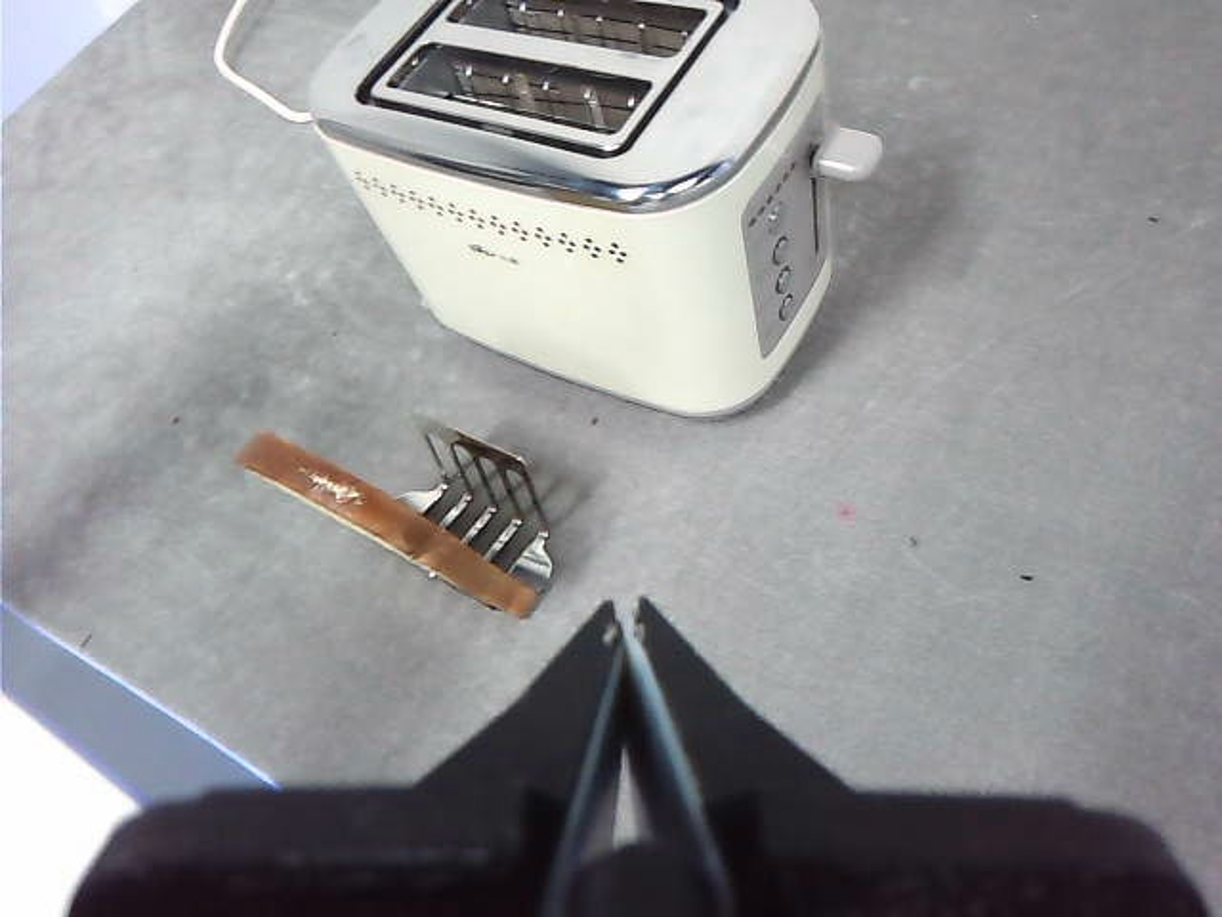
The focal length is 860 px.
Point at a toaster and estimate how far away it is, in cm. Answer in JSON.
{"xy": [611, 201], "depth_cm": 35.4}
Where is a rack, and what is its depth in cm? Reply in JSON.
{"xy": [487, 509], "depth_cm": 49.4}
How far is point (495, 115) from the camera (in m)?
0.388
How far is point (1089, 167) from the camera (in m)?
0.532
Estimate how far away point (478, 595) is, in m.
0.423
